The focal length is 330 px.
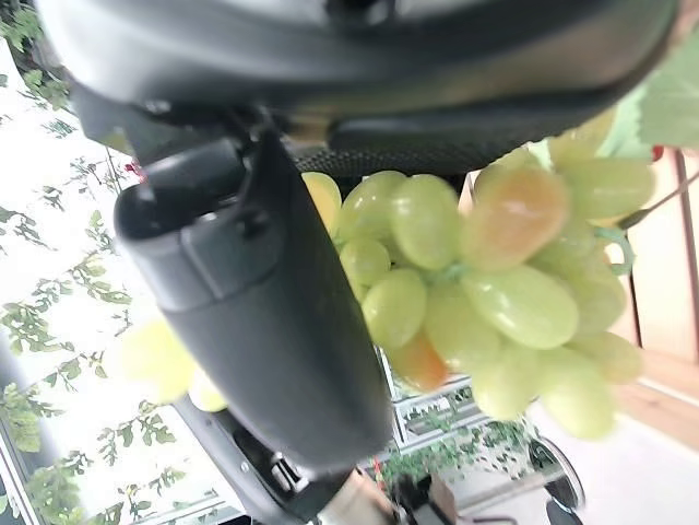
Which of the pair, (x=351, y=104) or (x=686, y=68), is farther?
(x=686, y=68)

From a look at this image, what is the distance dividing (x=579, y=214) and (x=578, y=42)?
2.51 inches

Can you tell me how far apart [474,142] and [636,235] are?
0.454 m

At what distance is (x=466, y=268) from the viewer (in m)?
0.091

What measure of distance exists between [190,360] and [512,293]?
0.335 feet

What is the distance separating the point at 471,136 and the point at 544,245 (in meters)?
0.044

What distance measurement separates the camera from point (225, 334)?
62mm

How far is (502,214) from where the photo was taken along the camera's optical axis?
0.277 feet

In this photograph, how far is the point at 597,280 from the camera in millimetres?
96

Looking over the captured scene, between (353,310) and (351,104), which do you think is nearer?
(351,104)

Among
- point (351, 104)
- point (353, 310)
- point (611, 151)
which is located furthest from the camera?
point (611, 151)

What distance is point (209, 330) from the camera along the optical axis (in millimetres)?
61

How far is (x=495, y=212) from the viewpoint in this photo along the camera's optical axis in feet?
0.279

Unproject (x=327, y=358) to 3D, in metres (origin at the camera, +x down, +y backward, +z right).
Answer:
(0.019, -0.072, -0.005)

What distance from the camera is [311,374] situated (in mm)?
72

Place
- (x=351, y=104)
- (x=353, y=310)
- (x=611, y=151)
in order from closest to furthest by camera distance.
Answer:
(x=351, y=104)
(x=353, y=310)
(x=611, y=151)

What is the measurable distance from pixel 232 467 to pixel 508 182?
7.90 inches

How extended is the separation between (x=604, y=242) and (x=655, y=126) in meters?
0.112

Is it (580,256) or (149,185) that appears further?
(580,256)

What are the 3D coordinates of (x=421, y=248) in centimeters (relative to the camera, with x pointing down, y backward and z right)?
(-0.6, -9.2, 2.0)

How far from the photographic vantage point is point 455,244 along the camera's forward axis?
3.56 inches

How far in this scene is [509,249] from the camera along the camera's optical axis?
0.284 feet

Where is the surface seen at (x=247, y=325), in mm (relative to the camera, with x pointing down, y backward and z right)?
(10, -62, -19)
